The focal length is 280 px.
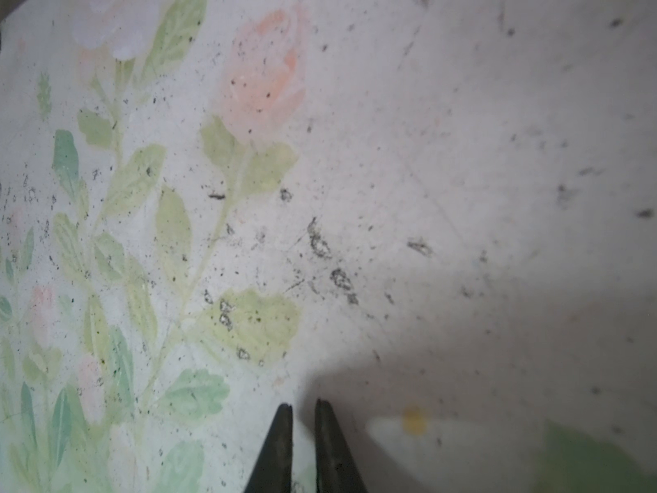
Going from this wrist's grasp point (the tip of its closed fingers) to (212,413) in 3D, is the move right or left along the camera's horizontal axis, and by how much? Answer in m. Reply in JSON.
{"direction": "left", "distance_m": 0.041}

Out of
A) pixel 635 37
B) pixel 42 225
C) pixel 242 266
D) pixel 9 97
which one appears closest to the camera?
pixel 635 37

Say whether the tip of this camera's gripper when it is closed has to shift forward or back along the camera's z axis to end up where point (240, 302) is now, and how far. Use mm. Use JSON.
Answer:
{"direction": "forward", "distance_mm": 20}

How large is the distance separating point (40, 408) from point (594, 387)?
1.002 feet

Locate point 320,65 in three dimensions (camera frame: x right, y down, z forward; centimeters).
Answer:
(-0.4, -6.0, 10.2)

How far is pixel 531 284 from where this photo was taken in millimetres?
76

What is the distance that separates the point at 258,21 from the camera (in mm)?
114

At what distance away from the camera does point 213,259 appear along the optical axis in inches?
4.64

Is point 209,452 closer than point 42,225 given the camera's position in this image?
Yes

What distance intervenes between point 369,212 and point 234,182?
0.060 metres

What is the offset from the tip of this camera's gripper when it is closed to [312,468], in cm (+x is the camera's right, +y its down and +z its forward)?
(0.4, 2.0, 0.4)

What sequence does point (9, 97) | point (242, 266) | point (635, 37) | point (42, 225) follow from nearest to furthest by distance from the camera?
point (635, 37) < point (242, 266) < point (42, 225) < point (9, 97)

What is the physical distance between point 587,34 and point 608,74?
11mm

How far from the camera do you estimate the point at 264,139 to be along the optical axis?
4.34 inches

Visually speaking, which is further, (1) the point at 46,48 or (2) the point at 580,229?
(1) the point at 46,48

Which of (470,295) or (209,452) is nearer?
(470,295)

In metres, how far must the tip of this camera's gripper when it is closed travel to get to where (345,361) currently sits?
0.024

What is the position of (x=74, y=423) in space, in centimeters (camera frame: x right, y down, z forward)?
(-16.6, 10.7, 15.9)

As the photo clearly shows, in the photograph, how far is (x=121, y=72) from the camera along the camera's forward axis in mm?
151

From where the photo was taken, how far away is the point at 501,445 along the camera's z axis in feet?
0.248

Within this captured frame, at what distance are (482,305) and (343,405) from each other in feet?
0.173

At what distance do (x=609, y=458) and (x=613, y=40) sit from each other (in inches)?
3.56

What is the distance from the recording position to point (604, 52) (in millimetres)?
74

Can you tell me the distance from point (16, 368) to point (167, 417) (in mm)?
189

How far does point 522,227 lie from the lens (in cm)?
7.7

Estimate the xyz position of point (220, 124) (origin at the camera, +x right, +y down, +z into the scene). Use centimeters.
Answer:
(-4.8, -5.0, 12.0)

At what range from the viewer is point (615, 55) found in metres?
0.073
